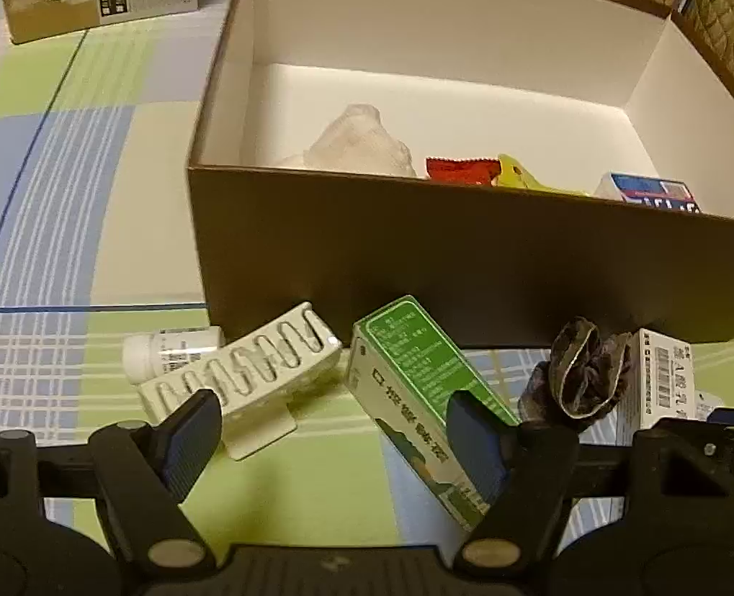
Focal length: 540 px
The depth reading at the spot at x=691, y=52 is 0.34 m.
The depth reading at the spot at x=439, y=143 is 0.37 m.
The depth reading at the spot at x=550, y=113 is 0.42 m.
